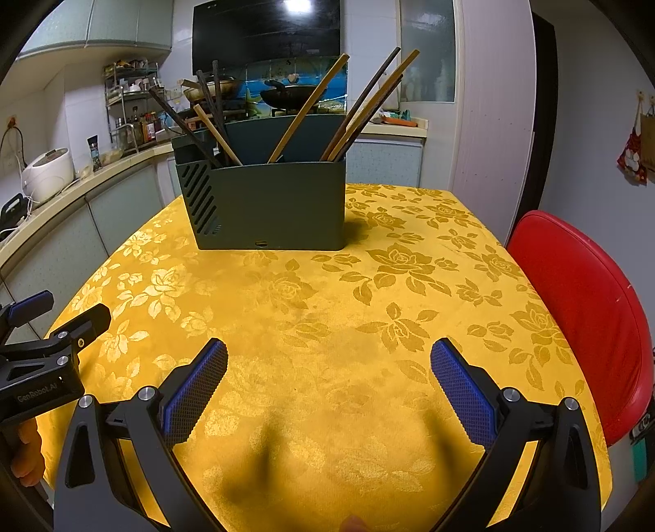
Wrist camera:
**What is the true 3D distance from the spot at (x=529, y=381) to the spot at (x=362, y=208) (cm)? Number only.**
36.2

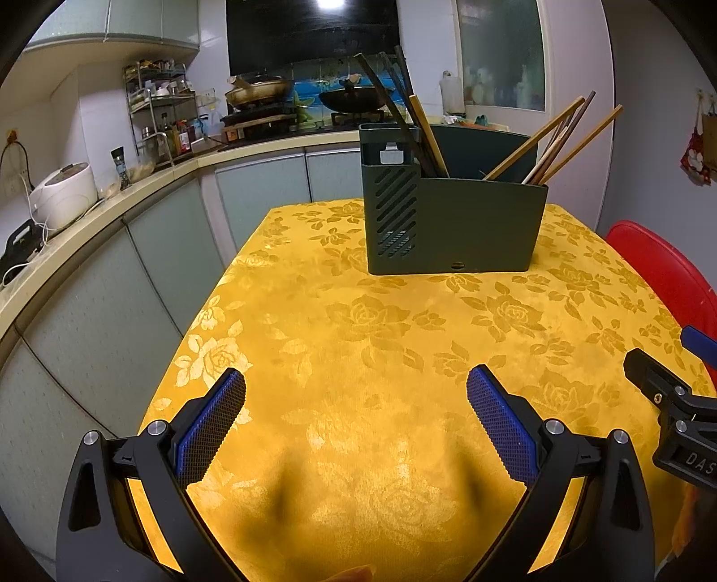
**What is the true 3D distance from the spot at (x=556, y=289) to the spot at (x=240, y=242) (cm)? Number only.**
111.1

